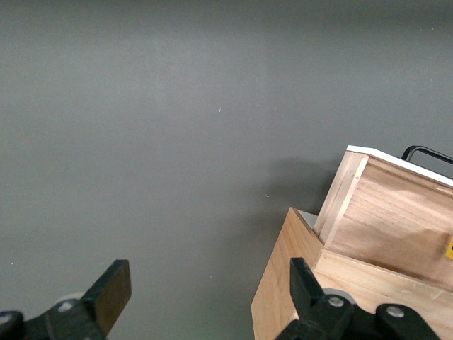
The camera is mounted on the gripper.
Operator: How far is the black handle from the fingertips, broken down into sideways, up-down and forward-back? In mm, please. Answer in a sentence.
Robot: The hand-frame displacement from the fingertips to the black handle is 291 mm right, 74 mm up and 262 mm forward.
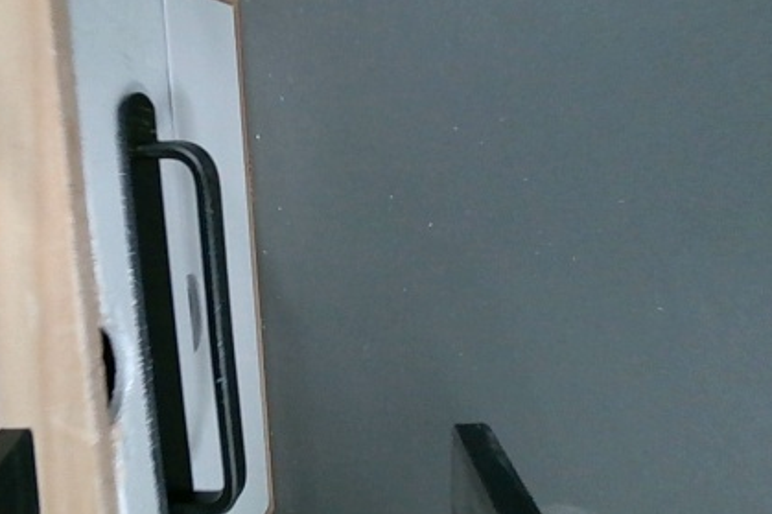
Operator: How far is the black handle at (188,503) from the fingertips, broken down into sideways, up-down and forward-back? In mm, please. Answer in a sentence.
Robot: The hand-frame displacement from the fingertips to the black handle at (188,503) is 36 mm left, 87 mm down and 150 mm forward.
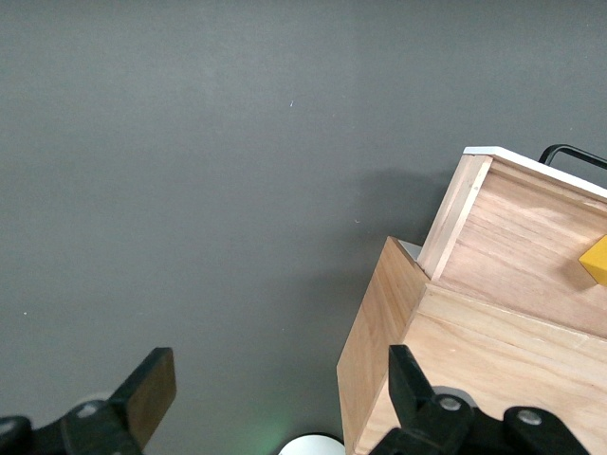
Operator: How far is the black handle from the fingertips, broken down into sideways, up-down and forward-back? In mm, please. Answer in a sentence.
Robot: The hand-frame displacement from the fingertips to the black handle is 306 mm right, 130 mm up and 255 mm forward.
